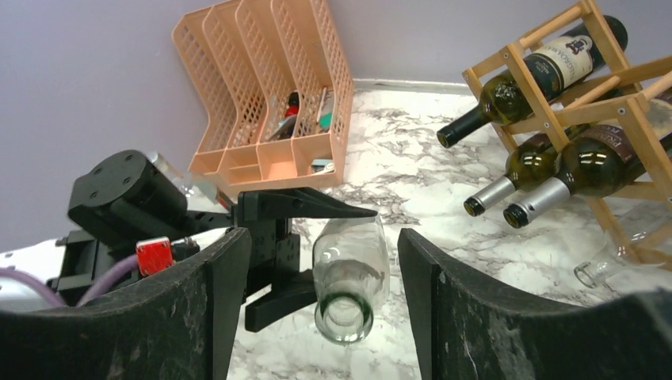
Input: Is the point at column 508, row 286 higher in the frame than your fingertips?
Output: no
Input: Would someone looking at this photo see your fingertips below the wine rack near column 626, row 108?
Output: yes
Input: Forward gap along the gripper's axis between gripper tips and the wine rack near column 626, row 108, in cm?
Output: approximately 19.2 centimeters
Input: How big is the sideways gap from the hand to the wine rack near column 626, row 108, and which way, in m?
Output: right 0.285 meters
